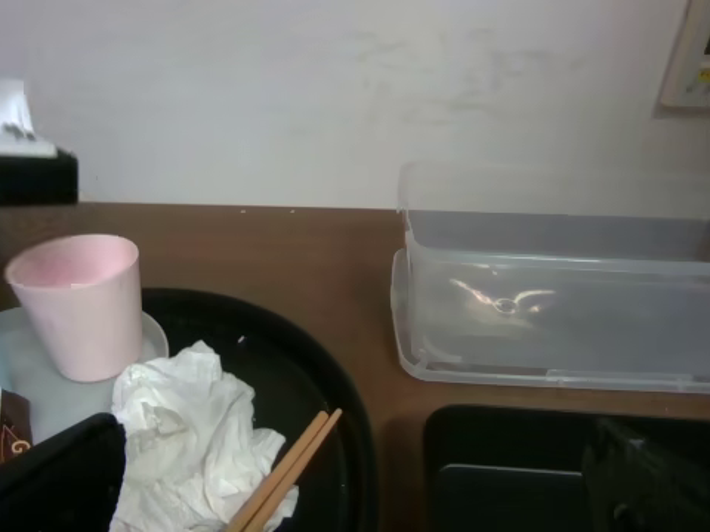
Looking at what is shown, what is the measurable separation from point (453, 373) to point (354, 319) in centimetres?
10.4

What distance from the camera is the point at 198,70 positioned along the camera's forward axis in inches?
21.69

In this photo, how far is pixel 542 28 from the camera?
0.520m

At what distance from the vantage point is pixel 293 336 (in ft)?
1.183

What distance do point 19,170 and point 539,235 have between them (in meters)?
0.432

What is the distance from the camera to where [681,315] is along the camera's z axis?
0.318 meters

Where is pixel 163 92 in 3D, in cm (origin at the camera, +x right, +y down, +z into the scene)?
(-22.7, -20.6, 56.4)

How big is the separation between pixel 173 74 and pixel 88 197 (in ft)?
0.693

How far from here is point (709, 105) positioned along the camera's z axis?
1.791ft

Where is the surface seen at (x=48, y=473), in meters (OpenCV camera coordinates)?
(-0.047, 0.032, 0.072)

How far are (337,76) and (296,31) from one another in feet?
0.213

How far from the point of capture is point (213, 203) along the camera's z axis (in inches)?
24.93

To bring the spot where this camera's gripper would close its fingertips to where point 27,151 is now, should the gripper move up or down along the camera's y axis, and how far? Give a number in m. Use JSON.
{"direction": "up", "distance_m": 0.088}

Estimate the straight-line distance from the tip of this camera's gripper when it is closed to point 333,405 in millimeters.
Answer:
225

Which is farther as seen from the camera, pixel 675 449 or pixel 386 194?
pixel 386 194

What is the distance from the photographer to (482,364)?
1.151 feet

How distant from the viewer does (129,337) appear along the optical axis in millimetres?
327

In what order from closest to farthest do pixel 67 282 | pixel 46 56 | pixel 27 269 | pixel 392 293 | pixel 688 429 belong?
pixel 688 429 → pixel 27 269 → pixel 67 282 → pixel 392 293 → pixel 46 56

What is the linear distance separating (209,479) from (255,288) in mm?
226

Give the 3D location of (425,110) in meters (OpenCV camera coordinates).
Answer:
(0.083, -0.185, 0.567)

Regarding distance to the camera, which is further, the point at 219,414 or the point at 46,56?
the point at 46,56

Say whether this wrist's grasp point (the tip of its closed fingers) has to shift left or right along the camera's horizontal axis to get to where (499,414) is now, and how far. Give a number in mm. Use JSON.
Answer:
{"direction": "right", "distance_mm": 81}

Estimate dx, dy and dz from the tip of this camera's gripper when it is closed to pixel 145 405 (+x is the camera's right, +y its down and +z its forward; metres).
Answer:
(-0.115, 0.043, 0.169)

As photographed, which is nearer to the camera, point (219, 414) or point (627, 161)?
point (219, 414)

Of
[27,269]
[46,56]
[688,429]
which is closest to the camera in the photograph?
[688,429]

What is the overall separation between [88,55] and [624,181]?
0.592 meters

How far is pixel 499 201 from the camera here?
1.527 feet
